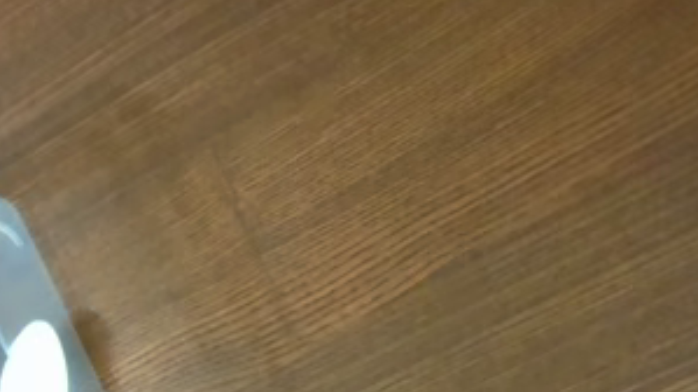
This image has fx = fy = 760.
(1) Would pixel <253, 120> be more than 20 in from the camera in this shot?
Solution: no
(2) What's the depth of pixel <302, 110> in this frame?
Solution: 13.5 in
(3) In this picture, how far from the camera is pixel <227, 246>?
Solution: 13.2 in
